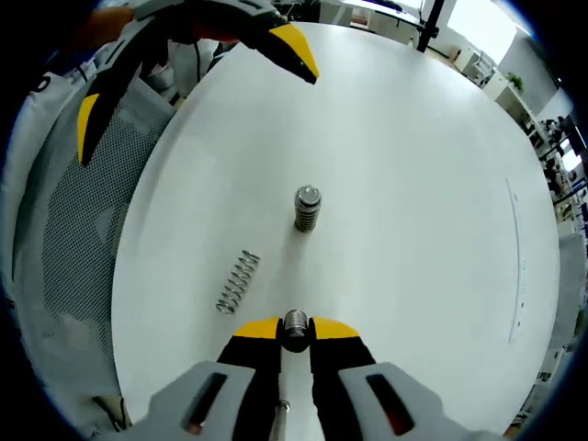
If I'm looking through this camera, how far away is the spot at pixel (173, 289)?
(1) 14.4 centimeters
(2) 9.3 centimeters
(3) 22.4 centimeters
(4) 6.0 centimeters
(1)
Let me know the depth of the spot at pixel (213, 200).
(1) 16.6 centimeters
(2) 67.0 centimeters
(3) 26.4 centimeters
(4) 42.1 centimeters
(1)
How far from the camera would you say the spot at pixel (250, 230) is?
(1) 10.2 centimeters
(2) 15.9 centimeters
(2)
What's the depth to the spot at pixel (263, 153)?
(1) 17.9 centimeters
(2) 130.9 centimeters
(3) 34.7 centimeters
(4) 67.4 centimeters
(1)
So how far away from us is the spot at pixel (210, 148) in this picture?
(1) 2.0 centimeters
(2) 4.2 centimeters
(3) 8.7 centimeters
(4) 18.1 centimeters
(4)
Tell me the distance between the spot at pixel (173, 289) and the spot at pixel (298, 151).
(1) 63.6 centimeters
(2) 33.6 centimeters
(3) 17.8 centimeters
(3)
